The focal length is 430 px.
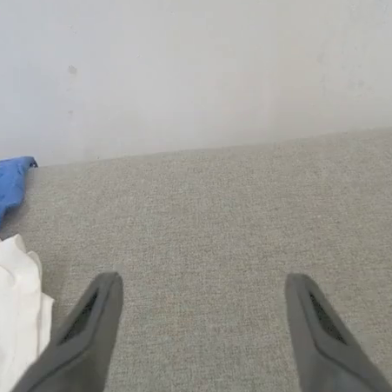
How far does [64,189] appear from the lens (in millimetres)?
354

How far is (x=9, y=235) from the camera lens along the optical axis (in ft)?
1.00

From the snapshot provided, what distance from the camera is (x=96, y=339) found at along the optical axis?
0.09 metres

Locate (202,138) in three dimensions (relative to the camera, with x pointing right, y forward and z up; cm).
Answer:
(0.6, 52.1, 6.8)

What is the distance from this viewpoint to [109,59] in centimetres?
46.5

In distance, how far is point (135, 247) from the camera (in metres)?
0.28

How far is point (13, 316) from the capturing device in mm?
232

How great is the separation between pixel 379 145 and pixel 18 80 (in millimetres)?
376

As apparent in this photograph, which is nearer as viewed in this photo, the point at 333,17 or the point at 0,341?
the point at 0,341

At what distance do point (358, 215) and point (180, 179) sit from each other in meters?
0.14

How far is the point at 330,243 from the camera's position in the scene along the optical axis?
265 mm

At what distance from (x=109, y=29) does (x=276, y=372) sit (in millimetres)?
376

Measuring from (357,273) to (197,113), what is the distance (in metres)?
0.31

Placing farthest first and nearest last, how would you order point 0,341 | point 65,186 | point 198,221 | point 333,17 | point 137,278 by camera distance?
point 333,17, point 65,186, point 198,221, point 137,278, point 0,341

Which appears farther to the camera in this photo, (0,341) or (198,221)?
(198,221)

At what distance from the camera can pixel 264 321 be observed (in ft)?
0.72

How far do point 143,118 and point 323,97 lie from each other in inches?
8.06

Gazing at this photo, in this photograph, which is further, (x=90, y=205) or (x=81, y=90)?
(x=81, y=90)

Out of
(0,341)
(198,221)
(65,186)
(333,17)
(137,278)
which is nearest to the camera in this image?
(0,341)

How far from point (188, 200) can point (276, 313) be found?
0.12m

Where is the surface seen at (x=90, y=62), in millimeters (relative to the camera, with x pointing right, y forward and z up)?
(-113, 467, 140)

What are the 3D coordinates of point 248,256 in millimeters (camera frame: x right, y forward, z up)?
(32, 262, -38)

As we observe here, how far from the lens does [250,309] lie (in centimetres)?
22.8
